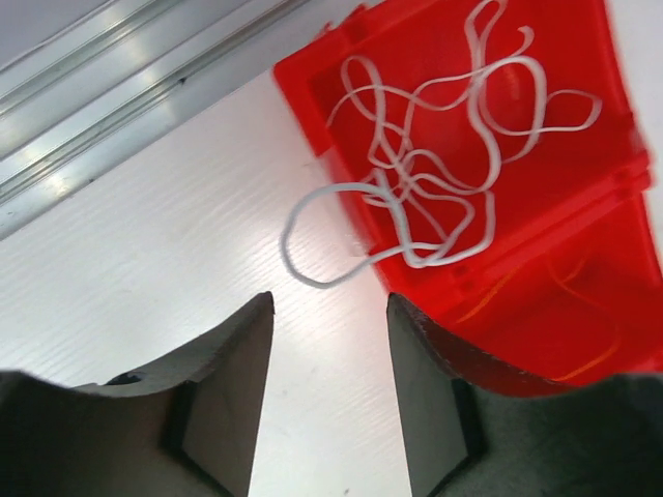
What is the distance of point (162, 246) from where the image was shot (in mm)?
234

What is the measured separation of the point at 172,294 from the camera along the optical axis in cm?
24.4

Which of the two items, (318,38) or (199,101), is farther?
(199,101)

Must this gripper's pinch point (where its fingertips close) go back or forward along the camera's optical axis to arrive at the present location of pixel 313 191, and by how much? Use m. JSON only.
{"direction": "forward", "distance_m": 0.093}

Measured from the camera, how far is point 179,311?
0.25 metres

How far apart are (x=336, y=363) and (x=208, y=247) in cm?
11.8

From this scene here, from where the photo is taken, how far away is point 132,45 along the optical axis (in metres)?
0.21

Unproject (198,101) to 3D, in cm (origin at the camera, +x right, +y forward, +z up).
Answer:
(-7.5, 22.3, 8.4)

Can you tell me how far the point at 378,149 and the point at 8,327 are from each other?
23.6 cm

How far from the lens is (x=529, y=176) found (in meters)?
0.21

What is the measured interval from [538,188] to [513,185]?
13mm

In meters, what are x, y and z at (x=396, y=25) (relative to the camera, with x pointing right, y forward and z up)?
(0.023, 0.152, 0.087)

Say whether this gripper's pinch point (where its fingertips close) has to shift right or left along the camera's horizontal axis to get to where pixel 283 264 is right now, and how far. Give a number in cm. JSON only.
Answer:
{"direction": "left", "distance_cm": 3.0}

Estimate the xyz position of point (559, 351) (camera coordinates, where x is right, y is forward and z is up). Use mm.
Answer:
(139, 249, -60)

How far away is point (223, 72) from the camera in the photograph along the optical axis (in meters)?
0.22

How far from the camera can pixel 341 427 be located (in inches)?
11.87

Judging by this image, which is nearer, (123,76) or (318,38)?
(318,38)

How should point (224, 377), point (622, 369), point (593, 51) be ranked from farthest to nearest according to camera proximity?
1. point (622, 369)
2. point (593, 51)
3. point (224, 377)

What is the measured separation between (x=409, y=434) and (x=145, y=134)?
0.664 feet

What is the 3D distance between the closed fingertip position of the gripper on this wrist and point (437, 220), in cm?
9.2

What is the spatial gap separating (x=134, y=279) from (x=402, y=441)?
9.10 inches

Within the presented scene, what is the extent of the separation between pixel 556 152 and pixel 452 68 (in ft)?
0.25

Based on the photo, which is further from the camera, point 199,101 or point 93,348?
point 93,348

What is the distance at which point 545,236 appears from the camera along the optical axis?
191 mm

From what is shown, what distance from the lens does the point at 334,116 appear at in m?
0.23

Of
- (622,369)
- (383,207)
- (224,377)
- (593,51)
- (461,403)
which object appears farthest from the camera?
(622,369)

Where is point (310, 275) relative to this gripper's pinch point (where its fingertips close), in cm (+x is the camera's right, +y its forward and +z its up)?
(-1.4, 10.9, 0.4)
